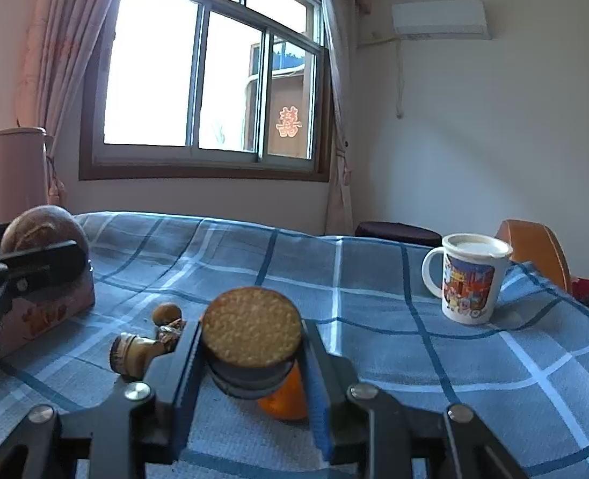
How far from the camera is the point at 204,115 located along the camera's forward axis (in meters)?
1.68

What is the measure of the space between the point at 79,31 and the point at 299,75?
1.76m

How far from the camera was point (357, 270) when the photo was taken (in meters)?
0.47

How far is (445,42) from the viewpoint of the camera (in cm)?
207.9

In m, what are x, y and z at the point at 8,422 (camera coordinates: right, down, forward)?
(-0.173, 0.116, 0.121)

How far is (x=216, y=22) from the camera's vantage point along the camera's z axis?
1.57 m

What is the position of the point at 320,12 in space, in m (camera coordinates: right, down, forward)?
(0.286, -1.866, 2.241)

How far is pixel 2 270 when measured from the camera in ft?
0.27

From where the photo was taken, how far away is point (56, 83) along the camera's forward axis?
0.84m

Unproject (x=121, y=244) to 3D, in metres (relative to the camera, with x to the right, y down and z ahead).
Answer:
(-0.285, 0.008, 0.491)

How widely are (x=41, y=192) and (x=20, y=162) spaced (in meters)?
0.07

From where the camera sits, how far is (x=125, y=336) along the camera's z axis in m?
0.21

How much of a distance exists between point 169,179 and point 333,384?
5.053ft

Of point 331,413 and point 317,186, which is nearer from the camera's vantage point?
point 331,413

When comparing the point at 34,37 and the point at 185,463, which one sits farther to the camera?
the point at 34,37

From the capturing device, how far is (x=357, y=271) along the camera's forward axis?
468 millimetres

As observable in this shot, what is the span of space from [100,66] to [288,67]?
4.774 ft

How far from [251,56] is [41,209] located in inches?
82.56

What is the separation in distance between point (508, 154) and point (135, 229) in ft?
7.98

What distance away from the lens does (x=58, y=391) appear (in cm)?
16.7

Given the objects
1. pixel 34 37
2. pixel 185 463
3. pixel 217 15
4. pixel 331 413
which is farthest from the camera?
pixel 217 15

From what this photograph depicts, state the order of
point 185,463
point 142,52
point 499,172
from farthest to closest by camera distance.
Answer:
point 499,172 → point 142,52 → point 185,463

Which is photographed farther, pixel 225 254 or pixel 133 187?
pixel 133 187
